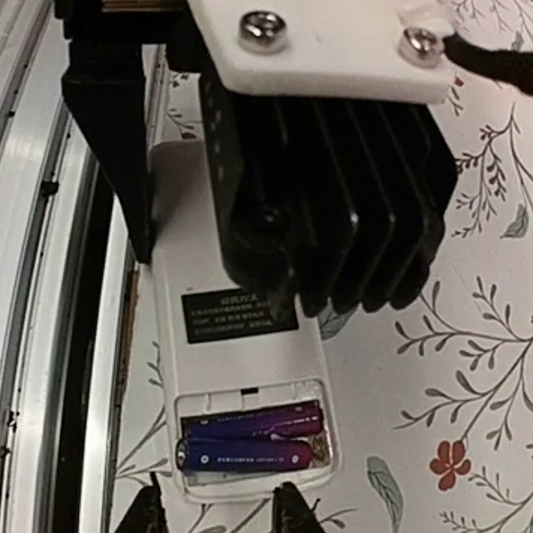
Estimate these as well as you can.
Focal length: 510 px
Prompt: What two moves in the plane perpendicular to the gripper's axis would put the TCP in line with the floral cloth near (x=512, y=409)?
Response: Right by 12.0 centimetres, then down by 4.8 centimetres.

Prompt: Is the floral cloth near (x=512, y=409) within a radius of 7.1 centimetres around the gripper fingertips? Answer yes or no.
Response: No.

